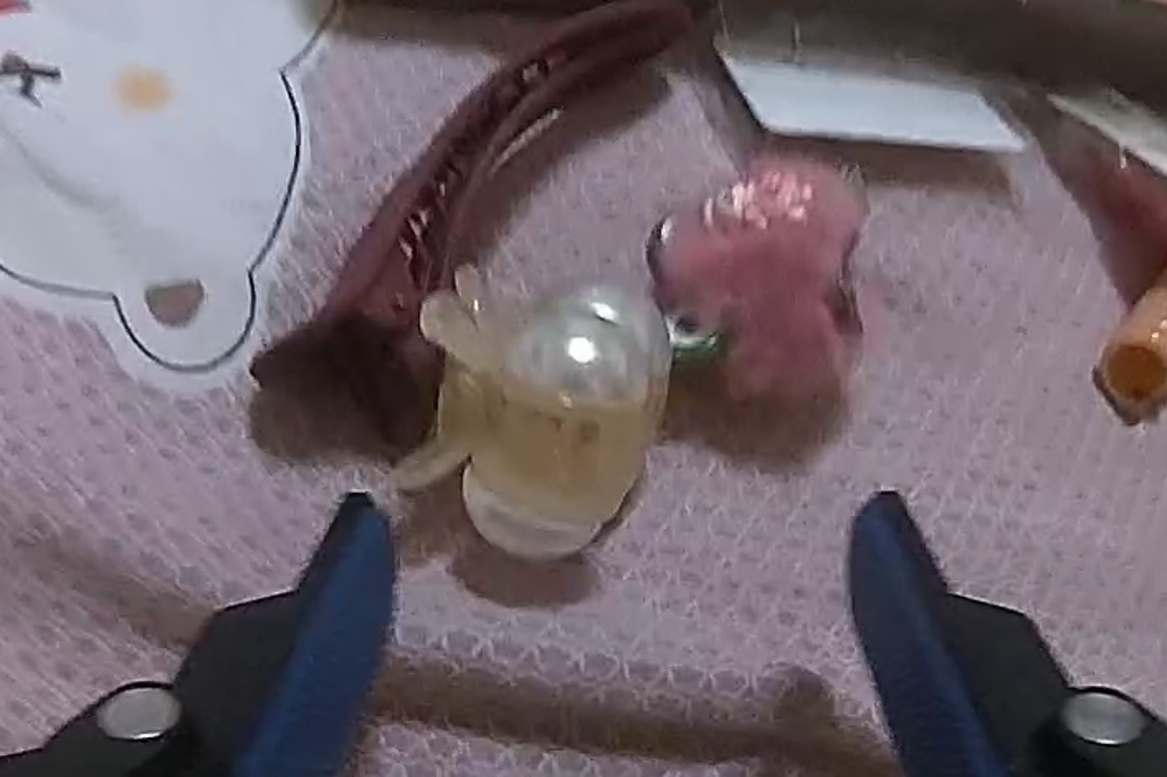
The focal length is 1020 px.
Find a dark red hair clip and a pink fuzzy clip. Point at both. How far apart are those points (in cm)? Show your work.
Dark red hair clip: pixel (486, 164), depth ≈ 16.8 cm
Pink fuzzy clip: pixel (767, 271), depth ≈ 15.6 cm
Difference in the image plane ≈ 4.8 cm
Depth difference = 16.8 − 15.6 = 1.2 cm
Total distance = √(difference in the image plane² + depth difference²) = √(4.8² + 1.2²) = 4.9 cm
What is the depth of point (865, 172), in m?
0.20
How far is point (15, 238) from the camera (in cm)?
14.7
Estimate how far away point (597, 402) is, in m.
0.13
